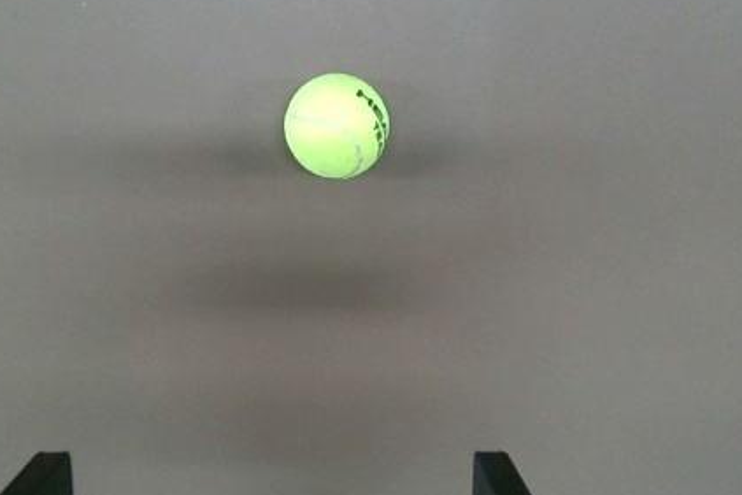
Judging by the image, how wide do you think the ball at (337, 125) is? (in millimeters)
Approximately 66 mm.

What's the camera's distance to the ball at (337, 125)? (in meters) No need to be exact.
That's 0.41 m.

